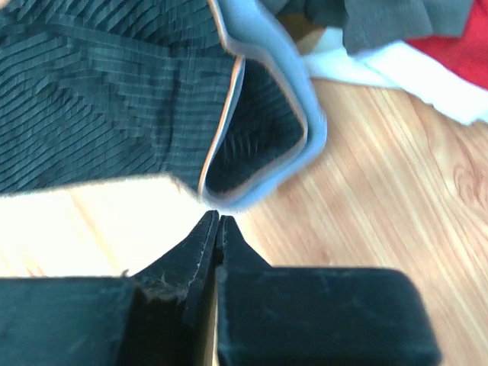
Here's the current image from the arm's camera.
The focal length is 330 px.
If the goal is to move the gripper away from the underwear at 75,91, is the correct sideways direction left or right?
right
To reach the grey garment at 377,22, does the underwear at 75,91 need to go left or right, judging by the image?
right
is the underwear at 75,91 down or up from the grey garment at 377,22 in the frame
down
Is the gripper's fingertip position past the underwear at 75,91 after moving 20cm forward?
yep
